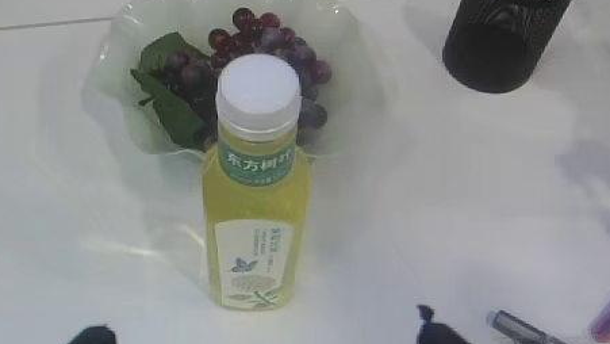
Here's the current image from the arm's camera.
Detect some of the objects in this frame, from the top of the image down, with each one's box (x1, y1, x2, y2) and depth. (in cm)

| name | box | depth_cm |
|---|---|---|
| red grape bunch | [157, 7, 333, 150] | 50.1 |
| yellow tea bottle | [203, 54, 310, 310] | 34.5 |

